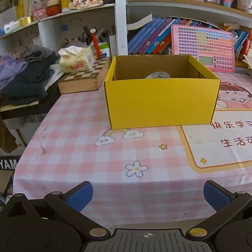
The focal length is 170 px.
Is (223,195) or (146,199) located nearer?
(223,195)

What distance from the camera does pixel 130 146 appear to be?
1.126ft

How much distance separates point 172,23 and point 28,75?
0.662 meters

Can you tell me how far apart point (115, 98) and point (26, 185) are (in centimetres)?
26.5

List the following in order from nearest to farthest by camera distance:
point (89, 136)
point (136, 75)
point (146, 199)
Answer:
point (146, 199)
point (89, 136)
point (136, 75)

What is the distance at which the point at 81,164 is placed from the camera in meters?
0.316

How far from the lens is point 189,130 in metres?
0.368

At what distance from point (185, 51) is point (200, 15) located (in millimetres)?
336

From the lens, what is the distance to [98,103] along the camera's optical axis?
0.499m

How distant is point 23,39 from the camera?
0.915 metres

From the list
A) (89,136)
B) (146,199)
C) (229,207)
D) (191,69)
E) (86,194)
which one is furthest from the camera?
(191,69)

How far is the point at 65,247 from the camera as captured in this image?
0.048 meters

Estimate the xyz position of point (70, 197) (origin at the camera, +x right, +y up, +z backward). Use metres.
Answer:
(-0.037, -0.045, -0.101)

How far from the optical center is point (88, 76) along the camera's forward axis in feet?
1.842

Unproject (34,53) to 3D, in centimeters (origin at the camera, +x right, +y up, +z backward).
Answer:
(-39.6, 31.4, -60.6)

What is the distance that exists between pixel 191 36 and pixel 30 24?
0.800m

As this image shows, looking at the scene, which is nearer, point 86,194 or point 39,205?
point 39,205

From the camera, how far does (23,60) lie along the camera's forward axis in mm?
604

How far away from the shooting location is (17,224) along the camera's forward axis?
0.186 ft

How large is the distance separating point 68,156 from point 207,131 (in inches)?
12.23

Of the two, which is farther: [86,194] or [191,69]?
[191,69]

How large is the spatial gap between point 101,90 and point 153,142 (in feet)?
0.991

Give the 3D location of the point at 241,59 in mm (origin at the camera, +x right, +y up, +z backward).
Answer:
(618, 387, -734)
